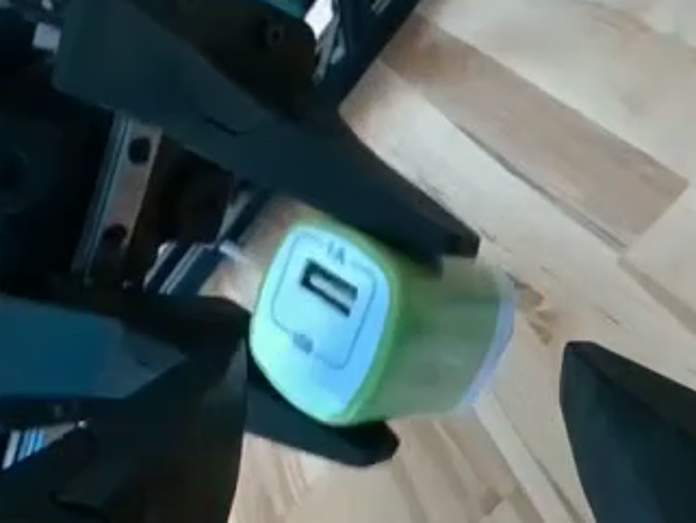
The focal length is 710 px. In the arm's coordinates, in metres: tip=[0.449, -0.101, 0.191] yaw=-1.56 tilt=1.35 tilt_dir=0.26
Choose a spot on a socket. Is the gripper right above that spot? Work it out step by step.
Socket: pixel (324, 302)
Where the gripper would land: (410, 383)
Gap right in the picture ≈ -0.001 m
Gap up in the picture ≈ 0.007 m
Picture right, in the arm's axes = (cos(yaw), sin(yaw)) = (cos(-1.56), sin(-1.56)) = (0.011, -1.000)
Picture up, in the arm's axes = (-sin(yaw), cos(yaw)) = (1.000, 0.011)
Move = gap right × picture right + gap up × picture up = -0.001 × (0.011, -1.000) + 0.007 × (1.000, 0.011) = (0.007, 0.001) m
Target = tip + move = (0.449, -0.101) + (0.007, 0.001) = (0.456, -0.100) m
Distance to move = √(0.007² + 0.001²) = 0.007 m
Lined up (within 0.02 m)? 0.007 < 0.02, so yes
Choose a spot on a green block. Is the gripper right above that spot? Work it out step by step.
Green block: pixel (374, 326)
Where the gripper would land: (410, 383)
Gap right in the picture ≈ 0.005 m (measured parallel to the ground, though from here the point appears left of the landing spot)
Gap up in the picture ≈ 0.001 m
Picture right, in the arm's axes = (cos(yaw), sin(yaw)) = (cos(-1.56), sin(-1.56)) = (0.011, -1.000)
Picture up, in the arm's axes = (-sin(yaw), cos(yaw)) = (1.000, 0.011)
Move = gap right × picture right + gap up × picture up = 0.005 × (0.011, -1.000) + 0.001 × (1.000, 0.011) = (0.001, -0.005) m
Target = tip + move = (0.449, -0.101) + (0.001, -0.005) = (0.450, -0.106) m
Distance to move = √(0.001² + (-0.005)²) = 0.005 m
Lined up (within 0.02 m)? 0.005 < 0.02, so yes
